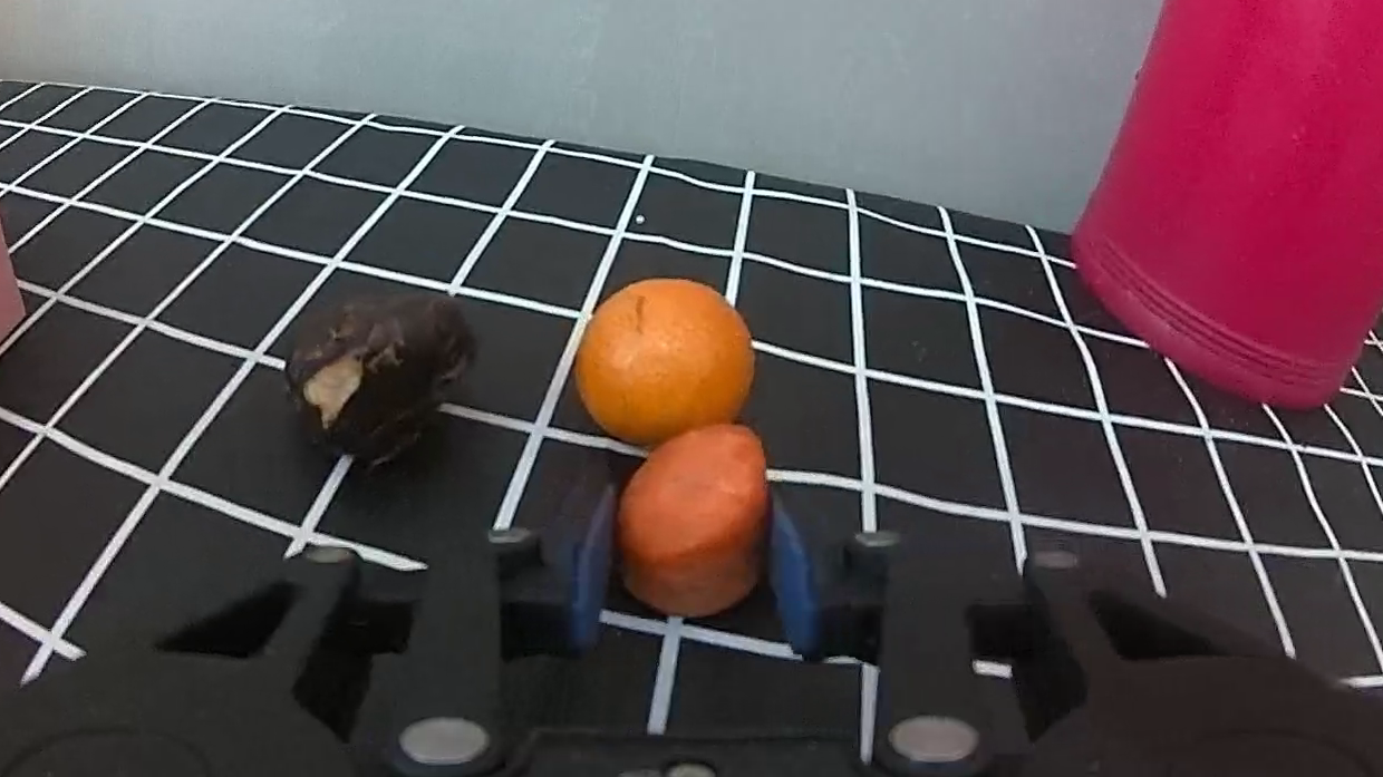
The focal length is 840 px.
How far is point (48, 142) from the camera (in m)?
0.265
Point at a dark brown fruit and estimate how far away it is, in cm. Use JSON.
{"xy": [368, 371], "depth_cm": 15.5}
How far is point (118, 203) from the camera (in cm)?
23.8
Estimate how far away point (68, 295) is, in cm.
19.5
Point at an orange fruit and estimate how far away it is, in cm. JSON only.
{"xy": [666, 360], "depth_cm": 16.7}
